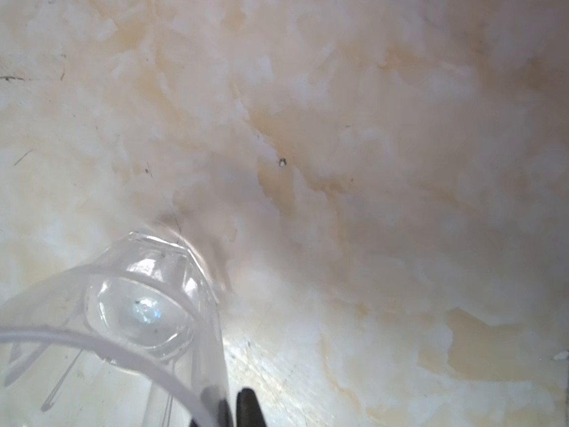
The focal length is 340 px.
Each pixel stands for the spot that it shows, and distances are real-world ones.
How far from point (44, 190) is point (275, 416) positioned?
0.519ft

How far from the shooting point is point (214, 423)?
7.7 centimetres

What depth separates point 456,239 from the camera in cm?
16.4

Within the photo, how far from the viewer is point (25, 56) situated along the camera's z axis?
152 millimetres

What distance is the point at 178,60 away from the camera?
0.509ft

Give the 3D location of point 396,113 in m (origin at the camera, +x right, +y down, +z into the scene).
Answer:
(0.047, -0.041, 0.160)

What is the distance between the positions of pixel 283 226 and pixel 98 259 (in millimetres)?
95

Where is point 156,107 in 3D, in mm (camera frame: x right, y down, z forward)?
(-62, -48, 156)

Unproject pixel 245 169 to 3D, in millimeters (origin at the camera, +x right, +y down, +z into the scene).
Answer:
(-19, -20, 160)

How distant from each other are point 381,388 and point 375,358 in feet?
0.04

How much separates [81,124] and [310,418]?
17.6cm

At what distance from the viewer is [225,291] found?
163mm

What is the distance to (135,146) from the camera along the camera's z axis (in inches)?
6.19

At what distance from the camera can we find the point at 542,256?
0.543 feet

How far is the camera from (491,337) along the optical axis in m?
0.17

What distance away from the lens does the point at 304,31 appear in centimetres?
15.6

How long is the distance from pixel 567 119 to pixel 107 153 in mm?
203
